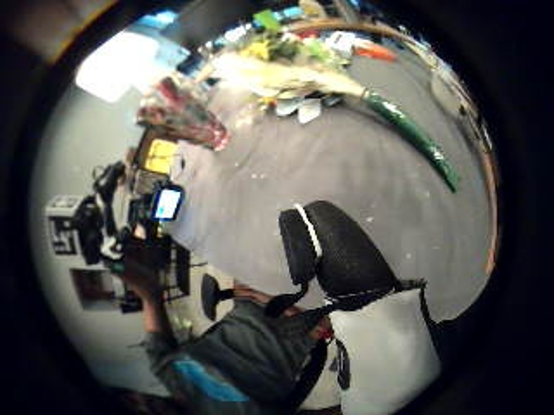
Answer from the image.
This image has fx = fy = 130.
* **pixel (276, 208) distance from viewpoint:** 216 millimetres
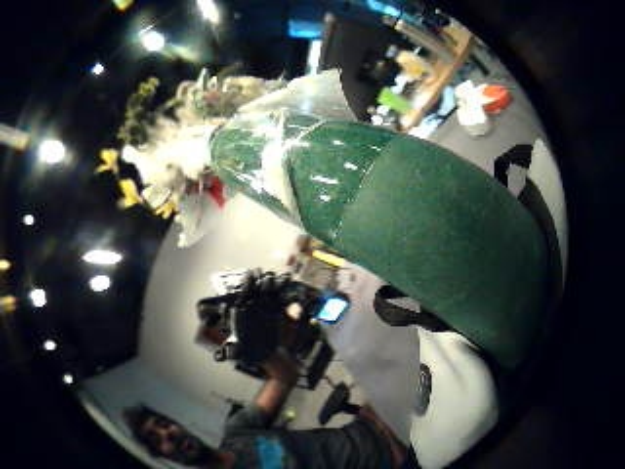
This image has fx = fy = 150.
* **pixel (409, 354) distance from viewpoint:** 204 millimetres
